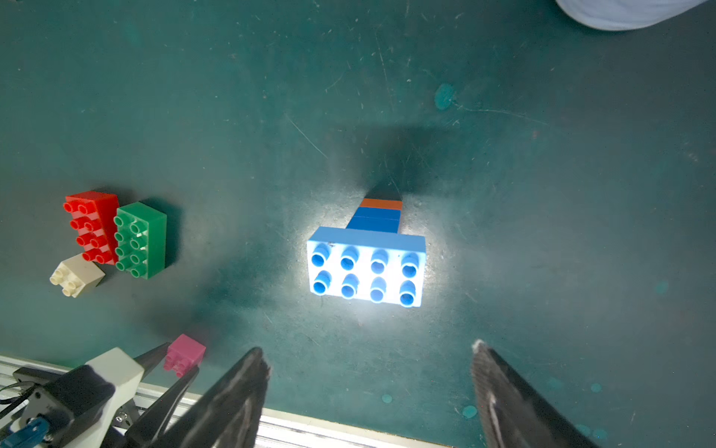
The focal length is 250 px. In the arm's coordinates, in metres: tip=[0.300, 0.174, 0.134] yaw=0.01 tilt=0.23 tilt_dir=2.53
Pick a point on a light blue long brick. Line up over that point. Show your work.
Light blue long brick: pixel (366, 267)
Where the gripper would land: (375, 297)
Gap right in the image ≈ -0.006 m
Gap up in the image ≈ 0.016 m
Image right, in the arm's axes = (cos(yaw), sin(yaw)) = (cos(0.01), sin(0.01)) = (1.000, 0.010)
Image up, in the arm's axes = (-sin(yaw), cos(yaw)) = (-0.010, 1.000)
Move = gap right · image right + gap up · image up = -0.006 · (1.000, 0.010) + 0.016 · (-0.010, 1.000) = (-0.006, 0.016) m
New position = tip + move = (0.300, 0.174) + (-0.006, 0.016) = (0.294, 0.190) m
Length of the move = √((-0.006)² + 0.016²) = 0.017 m
Lined up already (within 0.02 m)? 0.017 < 0.02, so yes
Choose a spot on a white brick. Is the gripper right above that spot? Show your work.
White brick: pixel (77, 275)
Where the gripper would land: (375, 297)
Gap right in the image ≈ -0.342 m
Gap up in the image ≈ -0.065 m, after correcting for the viewing angle (in raw pixels, the point is above the landing spot)
Image right, in the arm's axes = (cos(yaw), sin(yaw)) = (cos(0.01), sin(0.01)) = (1.000, 0.010)
Image up, in the arm's axes = (-sin(yaw), cos(yaw)) = (-0.010, 1.000)
Move = gap right · image right + gap up · image up = -0.342 · (1.000, 0.010) + (-0.065) · (-0.010, 1.000) = (-0.341, -0.068) m
New position = tip + move = (0.300, 0.174) + (-0.341, -0.068) = (-0.041, 0.106) m
Length of the move = √((-0.341)² + (-0.068)²) = 0.348 m
Lined up (within 0.02 m)? 0.348 ≥ 0.02, so no
